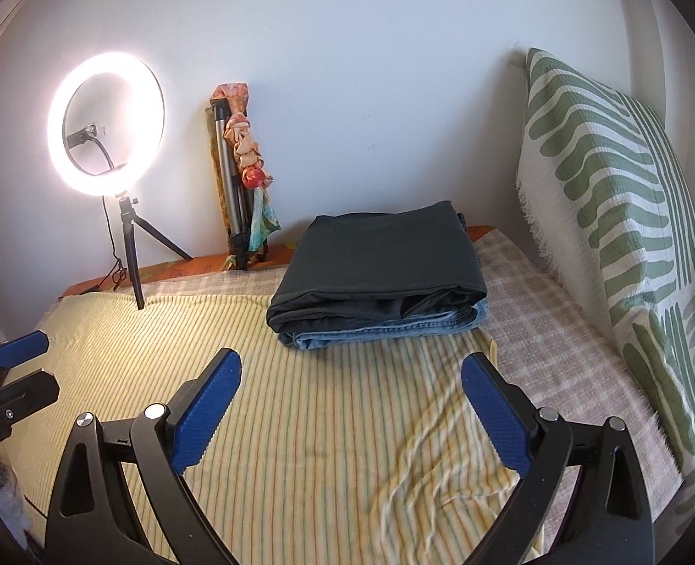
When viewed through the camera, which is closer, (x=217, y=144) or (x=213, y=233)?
(x=217, y=144)

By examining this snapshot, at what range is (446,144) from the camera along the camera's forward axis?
459mm

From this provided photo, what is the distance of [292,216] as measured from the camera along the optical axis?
518 millimetres

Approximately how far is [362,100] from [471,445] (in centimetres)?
49.9

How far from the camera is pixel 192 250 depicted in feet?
1.73

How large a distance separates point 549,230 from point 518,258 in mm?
78

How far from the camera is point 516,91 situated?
39.0 cm

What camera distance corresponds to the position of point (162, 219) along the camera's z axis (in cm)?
47.6

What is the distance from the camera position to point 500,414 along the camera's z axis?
74 mm

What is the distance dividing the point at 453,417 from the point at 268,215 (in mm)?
400

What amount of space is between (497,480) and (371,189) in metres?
0.48

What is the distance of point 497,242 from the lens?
0.45m

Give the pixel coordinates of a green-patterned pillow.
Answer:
(613,191)

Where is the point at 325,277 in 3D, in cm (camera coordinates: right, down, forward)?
(-2.3, -0.5, 30.3)

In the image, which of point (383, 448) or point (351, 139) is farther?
point (351, 139)

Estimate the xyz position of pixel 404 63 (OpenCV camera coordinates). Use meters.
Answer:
(0.096, -0.367, 0.364)

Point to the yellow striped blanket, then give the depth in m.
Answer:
(301, 443), 0.229 m

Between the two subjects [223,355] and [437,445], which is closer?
[223,355]

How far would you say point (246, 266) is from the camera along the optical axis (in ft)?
1.52

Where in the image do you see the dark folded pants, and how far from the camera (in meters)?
[379, 264], 0.308 meters
